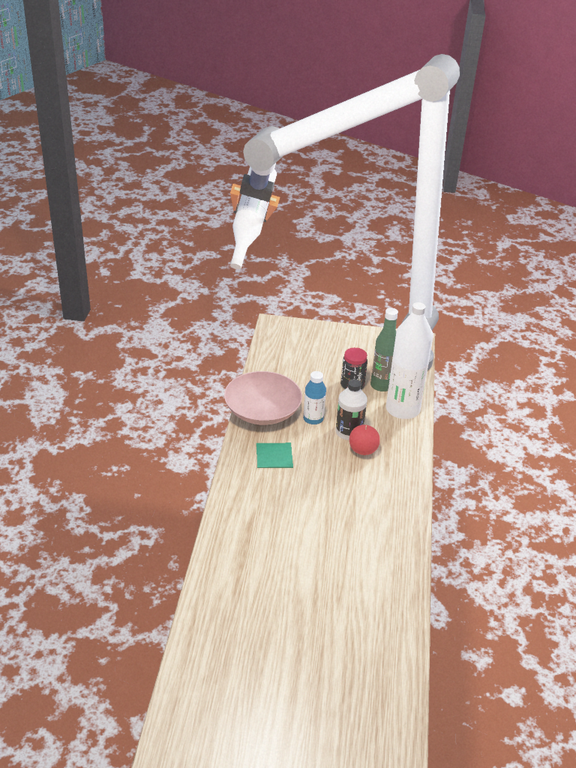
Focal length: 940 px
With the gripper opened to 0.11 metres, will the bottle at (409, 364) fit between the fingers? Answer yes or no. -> Yes.
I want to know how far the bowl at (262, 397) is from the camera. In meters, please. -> 2.38
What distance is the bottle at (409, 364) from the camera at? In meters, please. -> 2.25
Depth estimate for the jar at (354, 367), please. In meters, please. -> 2.37
